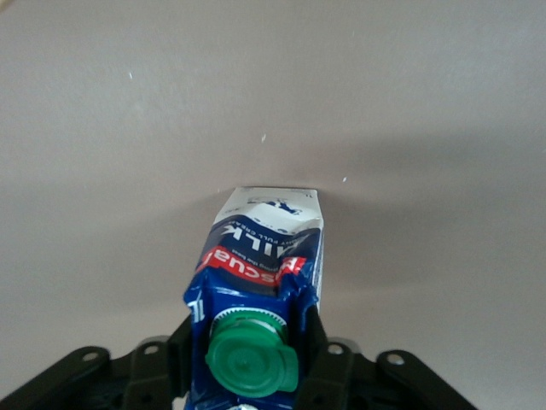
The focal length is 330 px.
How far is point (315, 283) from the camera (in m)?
0.162
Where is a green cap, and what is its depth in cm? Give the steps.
Position in the image: (249, 359)
Edge pixels: (207, 353), (295, 353)
Apparent size = 295 - 207 = 88 px
Actual size ≈ 3.3 cm
Distance = focal length · actual size / apparent size = 330 · 3.3 / 88 = 12.4 cm
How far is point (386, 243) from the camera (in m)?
0.326
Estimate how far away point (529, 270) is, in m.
0.332
